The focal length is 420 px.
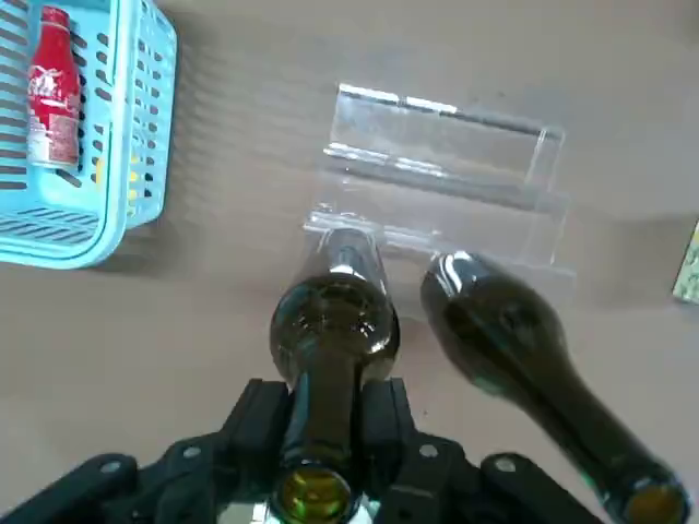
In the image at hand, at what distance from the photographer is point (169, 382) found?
2.020ft

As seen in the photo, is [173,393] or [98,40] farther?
[173,393]

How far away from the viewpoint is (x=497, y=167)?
0.56 metres

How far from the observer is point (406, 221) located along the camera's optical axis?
57.2 centimetres

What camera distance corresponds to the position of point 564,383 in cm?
21.5

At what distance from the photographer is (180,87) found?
540 mm

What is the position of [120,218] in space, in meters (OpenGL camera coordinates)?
(-0.222, 0.046, -0.402)

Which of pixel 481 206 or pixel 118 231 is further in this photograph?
pixel 481 206

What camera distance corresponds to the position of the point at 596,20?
1.722 ft

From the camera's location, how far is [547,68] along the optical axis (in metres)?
0.54

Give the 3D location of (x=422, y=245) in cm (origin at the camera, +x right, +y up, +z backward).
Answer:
(9.5, 2.9, -57.8)

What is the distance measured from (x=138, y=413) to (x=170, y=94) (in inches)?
17.94

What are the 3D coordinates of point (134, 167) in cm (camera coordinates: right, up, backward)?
(-23.8, 10.8, -45.8)

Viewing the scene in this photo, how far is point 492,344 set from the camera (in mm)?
268

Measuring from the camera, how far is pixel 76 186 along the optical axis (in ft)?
1.84

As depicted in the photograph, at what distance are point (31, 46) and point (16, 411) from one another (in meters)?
0.51

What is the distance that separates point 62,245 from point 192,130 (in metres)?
0.22

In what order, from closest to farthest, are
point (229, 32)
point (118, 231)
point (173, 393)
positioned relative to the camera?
point (118, 231)
point (229, 32)
point (173, 393)

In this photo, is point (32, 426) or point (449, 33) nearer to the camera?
point (449, 33)

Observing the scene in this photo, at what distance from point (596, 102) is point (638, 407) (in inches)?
17.56

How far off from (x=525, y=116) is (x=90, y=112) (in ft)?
1.86

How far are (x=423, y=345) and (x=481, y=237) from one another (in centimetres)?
17.3

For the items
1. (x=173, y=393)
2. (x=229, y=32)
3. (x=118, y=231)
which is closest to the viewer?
(x=118, y=231)
